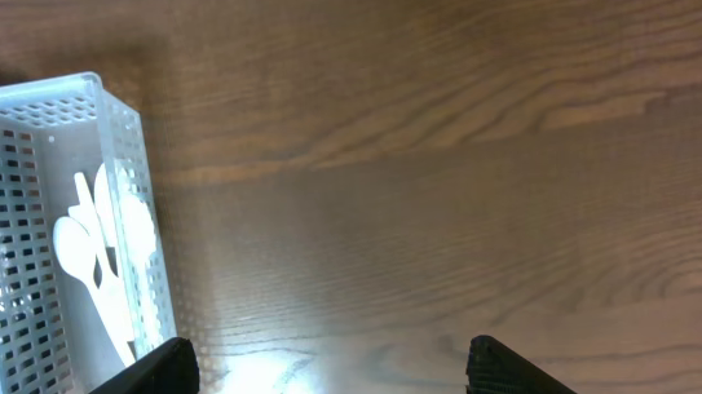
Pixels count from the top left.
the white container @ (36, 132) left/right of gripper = left
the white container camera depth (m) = 0.40
